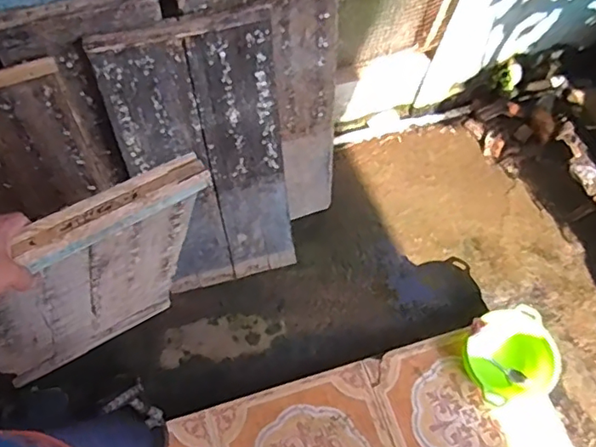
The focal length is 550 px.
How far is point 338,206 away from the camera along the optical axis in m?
1.650

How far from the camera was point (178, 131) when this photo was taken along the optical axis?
115.6cm

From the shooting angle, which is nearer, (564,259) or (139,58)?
(139,58)

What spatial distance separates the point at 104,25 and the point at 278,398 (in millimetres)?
939

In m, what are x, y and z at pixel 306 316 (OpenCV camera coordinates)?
(0.022, 0.257, 1.519)

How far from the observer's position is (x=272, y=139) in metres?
1.254

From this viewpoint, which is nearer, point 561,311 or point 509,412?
point 509,412

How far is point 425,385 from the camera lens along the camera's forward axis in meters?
1.398

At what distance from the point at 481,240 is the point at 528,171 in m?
0.288

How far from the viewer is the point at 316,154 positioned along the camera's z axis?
147.2 cm

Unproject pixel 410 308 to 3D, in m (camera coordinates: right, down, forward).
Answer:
(0.302, 0.232, 1.512)

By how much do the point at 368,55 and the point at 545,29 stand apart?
51.5 centimetres

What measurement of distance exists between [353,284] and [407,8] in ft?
2.415

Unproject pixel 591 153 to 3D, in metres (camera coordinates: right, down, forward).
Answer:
(0.915, -0.219, 1.793)

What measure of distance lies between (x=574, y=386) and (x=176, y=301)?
107.3 cm

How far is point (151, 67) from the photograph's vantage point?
3.385 ft

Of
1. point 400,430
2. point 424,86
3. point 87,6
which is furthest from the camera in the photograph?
point 424,86

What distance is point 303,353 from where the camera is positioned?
4.732 feet

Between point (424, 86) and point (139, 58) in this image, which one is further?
point (424, 86)

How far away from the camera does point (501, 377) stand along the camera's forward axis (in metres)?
1.371

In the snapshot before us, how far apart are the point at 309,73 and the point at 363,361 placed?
0.730 metres

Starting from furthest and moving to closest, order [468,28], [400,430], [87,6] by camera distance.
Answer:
[468,28]
[400,430]
[87,6]

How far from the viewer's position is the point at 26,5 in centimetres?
94.4
